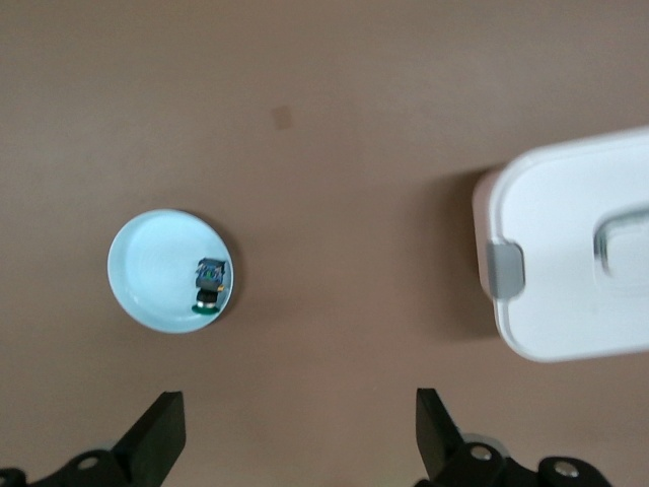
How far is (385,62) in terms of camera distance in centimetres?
52.0

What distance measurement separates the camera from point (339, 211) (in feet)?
1.853

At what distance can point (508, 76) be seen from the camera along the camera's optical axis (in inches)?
20.49

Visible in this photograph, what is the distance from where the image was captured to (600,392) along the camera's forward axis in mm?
618

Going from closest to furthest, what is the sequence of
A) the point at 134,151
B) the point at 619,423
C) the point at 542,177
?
the point at 542,177, the point at 134,151, the point at 619,423

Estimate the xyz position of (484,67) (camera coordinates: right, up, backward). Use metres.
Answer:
(0.208, 0.240, -0.518)

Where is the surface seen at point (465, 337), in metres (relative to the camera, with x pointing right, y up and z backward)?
(0.213, -0.137, -0.603)

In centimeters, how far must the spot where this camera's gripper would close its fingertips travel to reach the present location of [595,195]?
39.4

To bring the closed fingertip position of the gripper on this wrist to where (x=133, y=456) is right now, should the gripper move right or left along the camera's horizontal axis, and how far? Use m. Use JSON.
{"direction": "left", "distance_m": 0.046}

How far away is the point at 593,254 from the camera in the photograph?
0.419 meters

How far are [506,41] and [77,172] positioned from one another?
0.618m

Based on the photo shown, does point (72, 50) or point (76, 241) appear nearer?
point (72, 50)

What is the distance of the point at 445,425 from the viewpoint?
0.119 m

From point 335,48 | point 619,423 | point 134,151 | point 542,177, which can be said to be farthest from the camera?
point 619,423

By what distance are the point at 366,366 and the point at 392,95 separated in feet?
1.319

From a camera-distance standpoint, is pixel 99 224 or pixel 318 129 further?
pixel 99 224

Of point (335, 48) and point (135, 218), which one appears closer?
point (335, 48)

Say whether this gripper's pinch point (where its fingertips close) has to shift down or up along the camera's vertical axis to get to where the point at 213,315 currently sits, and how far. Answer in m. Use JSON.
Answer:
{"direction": "down", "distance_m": 0.037}

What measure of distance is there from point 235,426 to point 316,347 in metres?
0.197

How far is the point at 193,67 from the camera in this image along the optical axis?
1.726 ft

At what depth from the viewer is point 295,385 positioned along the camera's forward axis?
625 mm

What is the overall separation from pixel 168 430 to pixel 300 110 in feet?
1.551

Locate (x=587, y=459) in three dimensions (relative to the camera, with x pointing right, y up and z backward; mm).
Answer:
(429, -348, -644)

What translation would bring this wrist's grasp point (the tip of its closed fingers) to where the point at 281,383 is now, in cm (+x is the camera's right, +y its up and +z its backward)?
(-6.3, -15.3, -46.0)

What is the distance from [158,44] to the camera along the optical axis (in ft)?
1.709

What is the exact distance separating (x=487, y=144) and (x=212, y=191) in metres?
0.391

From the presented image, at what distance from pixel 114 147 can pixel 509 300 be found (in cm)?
55.4
